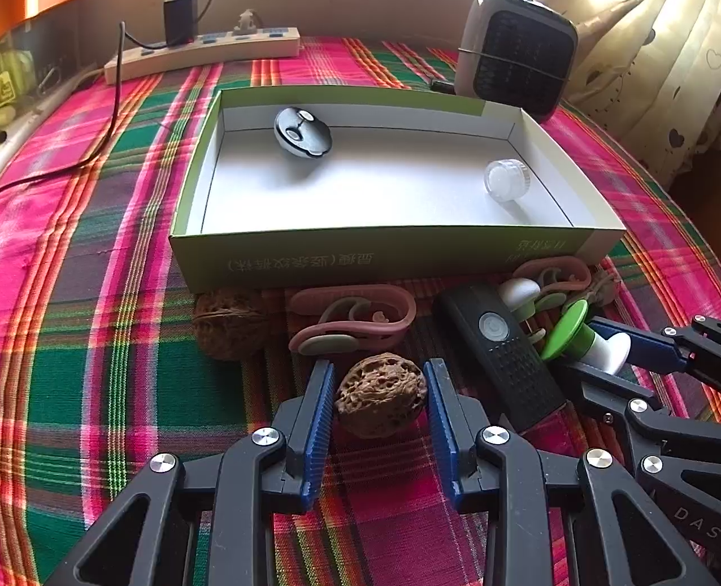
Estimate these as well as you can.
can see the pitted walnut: Yes
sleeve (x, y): Not found
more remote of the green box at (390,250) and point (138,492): The green box at (390,250)
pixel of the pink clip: (351,318)
